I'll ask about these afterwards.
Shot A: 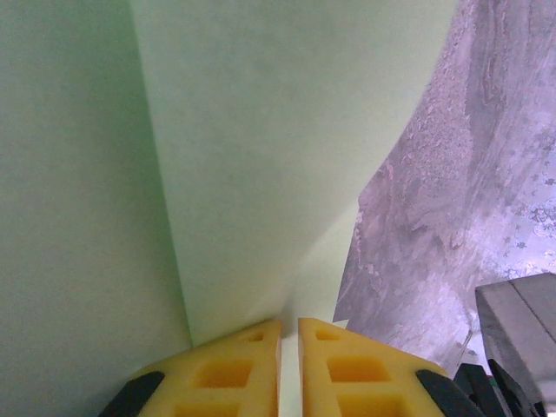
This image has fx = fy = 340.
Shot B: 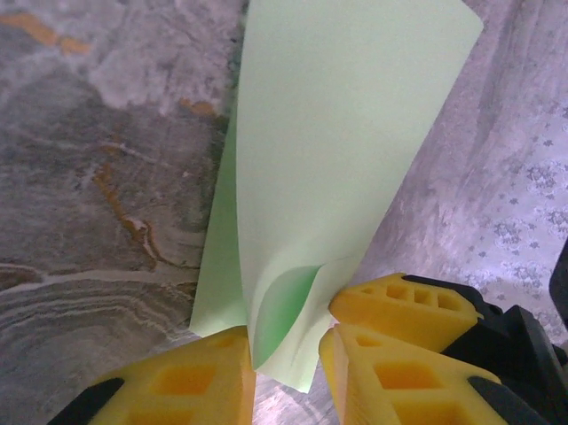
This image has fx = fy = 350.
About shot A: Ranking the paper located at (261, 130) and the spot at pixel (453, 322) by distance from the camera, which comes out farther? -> spot at pixel (453, 322)
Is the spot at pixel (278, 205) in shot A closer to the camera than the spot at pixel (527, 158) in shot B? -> yep
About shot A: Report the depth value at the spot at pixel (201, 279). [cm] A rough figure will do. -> 7
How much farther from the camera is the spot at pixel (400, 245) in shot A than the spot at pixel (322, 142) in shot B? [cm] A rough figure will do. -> 5
